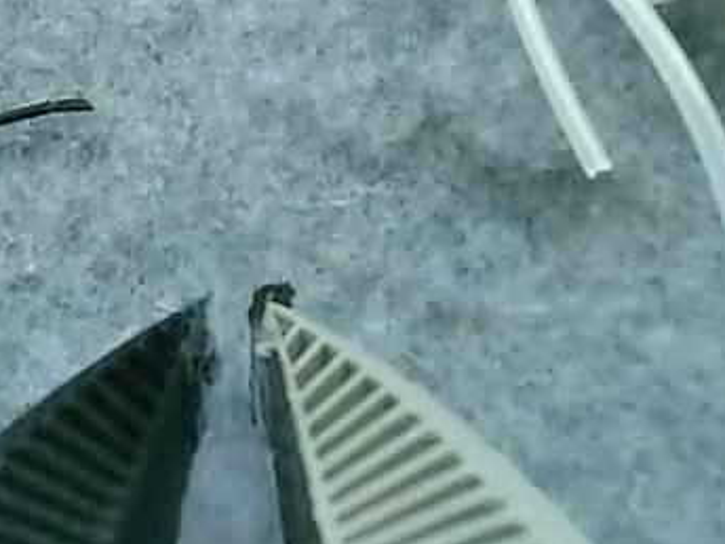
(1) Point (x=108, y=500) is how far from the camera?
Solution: 9.1 cm
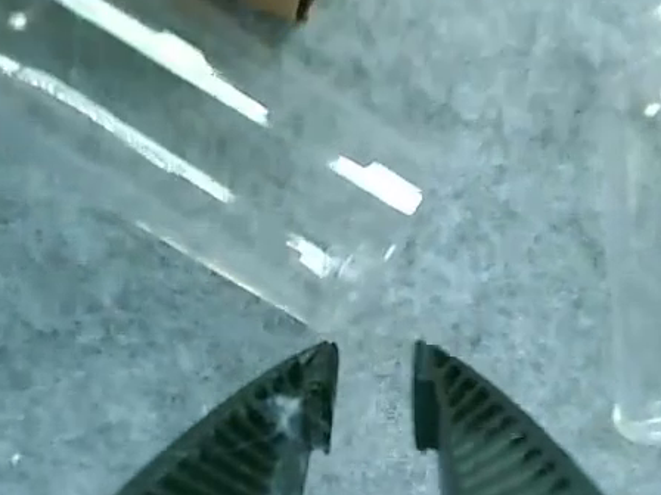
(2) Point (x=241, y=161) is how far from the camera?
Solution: 15.0 cm
